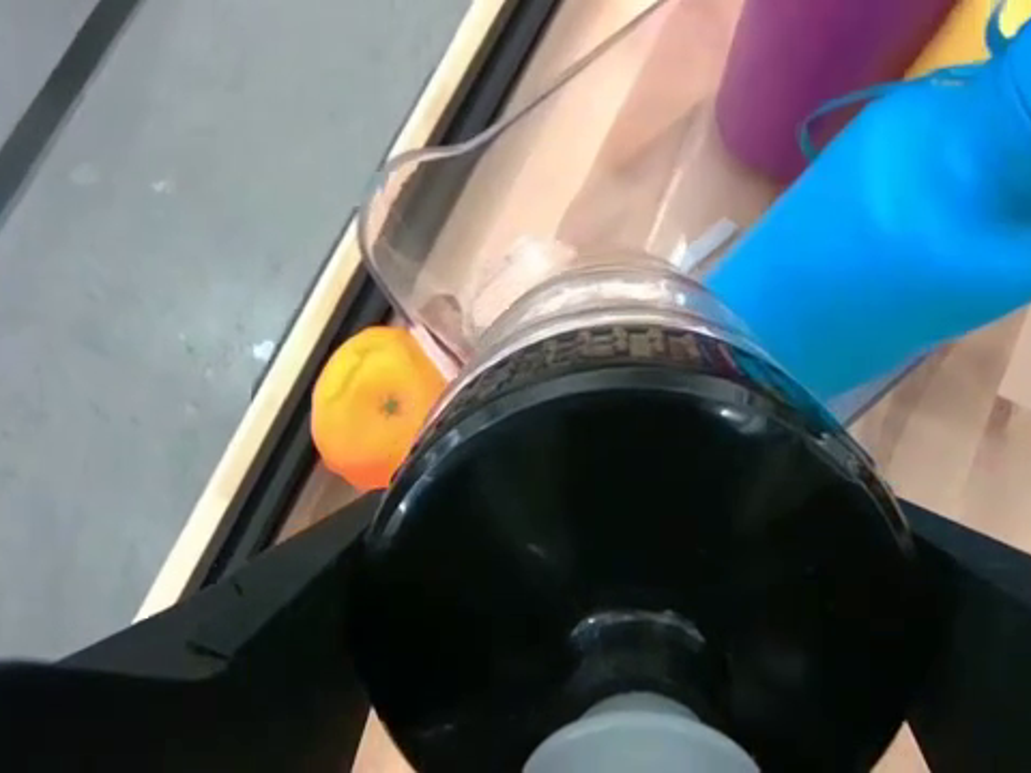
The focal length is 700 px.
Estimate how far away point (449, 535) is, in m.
0.08
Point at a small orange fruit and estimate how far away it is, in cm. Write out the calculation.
Position in the image: (370, 402)
Opposite edges: (331, 469), (410, 333)
Size in the image = sqrt((410 - 331)^2 + (469 - 333)^2) = 157 px
Physical size: about 6.1 cm
Depth = focal length * physical size / size in the image = 700 * 6.1 / 157 = 27.2 cm
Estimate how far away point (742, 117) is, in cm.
31.2
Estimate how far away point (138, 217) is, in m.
1.29
